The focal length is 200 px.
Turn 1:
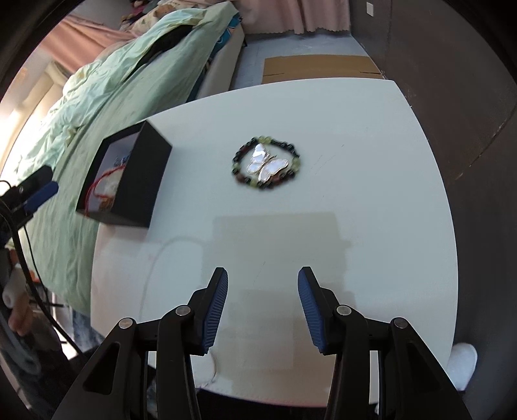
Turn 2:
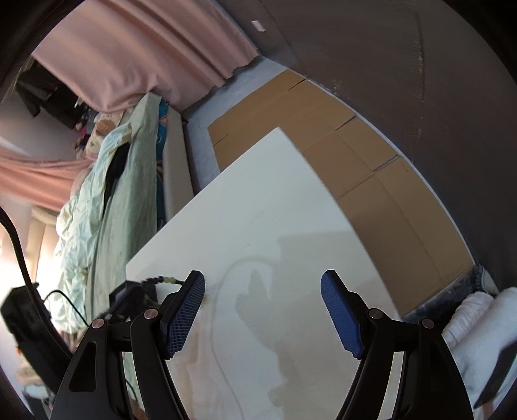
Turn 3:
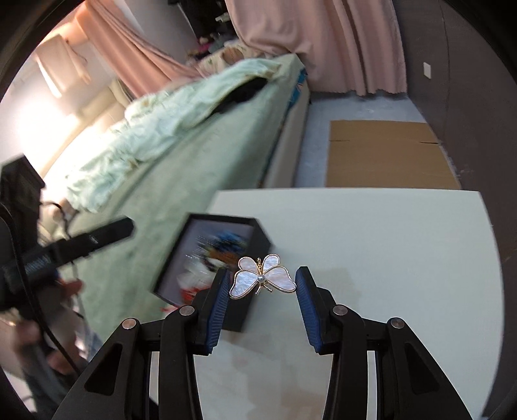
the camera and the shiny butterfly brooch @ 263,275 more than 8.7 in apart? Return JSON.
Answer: {"value": false}
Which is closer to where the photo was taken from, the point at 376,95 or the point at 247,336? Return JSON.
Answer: {"value": "point at 247,336"}
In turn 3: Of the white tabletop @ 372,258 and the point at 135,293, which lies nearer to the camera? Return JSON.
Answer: {"value": "white tabletop @ 372,258"}
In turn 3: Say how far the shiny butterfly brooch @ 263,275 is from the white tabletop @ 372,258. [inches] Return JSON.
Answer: {"value_in": 6}
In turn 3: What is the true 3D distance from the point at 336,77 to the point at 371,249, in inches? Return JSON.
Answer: {"value_in": 59}
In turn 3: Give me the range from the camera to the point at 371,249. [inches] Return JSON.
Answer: {"value_in": 8}
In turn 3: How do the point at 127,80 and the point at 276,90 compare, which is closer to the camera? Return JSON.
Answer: {"value": "point at 276,90"}
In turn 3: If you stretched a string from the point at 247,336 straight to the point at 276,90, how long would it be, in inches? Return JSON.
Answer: {"value_in": 31}
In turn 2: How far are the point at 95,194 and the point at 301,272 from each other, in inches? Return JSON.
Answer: {"value_in": 34}
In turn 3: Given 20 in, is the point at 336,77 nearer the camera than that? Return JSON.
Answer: {"value": false}
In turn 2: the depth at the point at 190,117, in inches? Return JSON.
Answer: {"value_in": 57}
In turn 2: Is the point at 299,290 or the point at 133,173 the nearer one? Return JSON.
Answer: {"value": "point at 299,290"}
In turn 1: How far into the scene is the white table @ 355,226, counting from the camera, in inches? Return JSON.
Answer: {"value_in": 6}
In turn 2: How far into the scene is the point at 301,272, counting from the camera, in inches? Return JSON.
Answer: {"value_in": 7}
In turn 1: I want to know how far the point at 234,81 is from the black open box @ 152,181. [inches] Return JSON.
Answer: {"value_in": 42}
